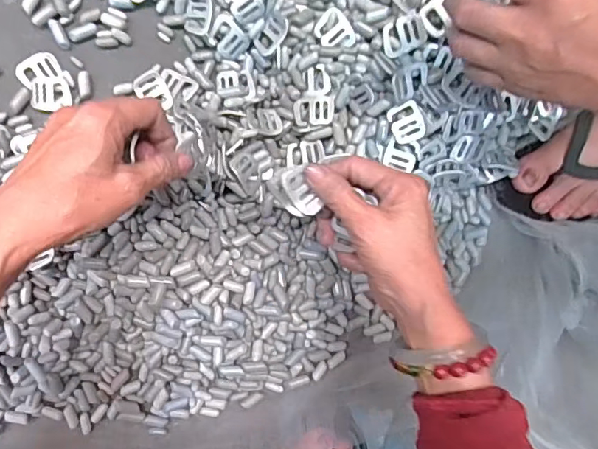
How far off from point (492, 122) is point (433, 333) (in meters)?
0.217

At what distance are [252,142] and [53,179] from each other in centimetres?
20.3

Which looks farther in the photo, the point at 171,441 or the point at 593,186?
the point at 593,186

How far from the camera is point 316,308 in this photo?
0.438m

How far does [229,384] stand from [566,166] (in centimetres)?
35.6

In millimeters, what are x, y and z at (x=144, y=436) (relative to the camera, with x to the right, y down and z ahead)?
(-136, 187, 418)

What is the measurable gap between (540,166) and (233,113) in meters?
0.275

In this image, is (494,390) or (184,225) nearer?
(494,390)

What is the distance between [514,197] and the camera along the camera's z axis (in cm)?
48.0

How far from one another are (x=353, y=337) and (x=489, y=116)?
0.736 ft

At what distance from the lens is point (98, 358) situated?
16.00 inches

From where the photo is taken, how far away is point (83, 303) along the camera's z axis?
0.390 m

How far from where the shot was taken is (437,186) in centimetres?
46.0

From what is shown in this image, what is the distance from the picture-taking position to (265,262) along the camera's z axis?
1.401 feet

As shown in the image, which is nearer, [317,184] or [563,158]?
[317,184]

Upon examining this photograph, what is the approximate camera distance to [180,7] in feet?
1.371

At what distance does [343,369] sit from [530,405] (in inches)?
7.68

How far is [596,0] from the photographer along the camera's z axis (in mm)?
296

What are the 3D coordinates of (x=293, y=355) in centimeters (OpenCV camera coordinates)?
(-0.5, 11.9, 44.6)

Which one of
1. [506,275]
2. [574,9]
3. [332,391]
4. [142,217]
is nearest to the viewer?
[574,9]

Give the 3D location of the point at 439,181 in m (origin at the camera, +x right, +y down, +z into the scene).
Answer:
(0.123, -0.037, 0.458)

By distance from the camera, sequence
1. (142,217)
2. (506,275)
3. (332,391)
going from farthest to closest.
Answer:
(506,275) → (332,391) → (142,217)

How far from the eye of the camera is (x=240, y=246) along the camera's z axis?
42.6 centimetres
